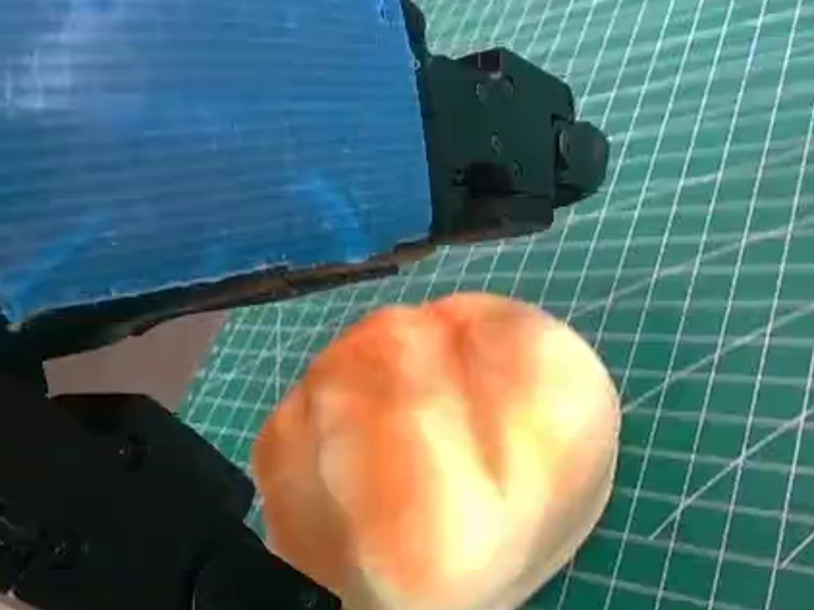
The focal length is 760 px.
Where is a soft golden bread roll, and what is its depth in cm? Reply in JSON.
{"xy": [434, 460], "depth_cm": 13.2}
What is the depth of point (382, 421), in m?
0.139
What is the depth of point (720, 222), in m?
0.184
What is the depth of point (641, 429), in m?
0.167
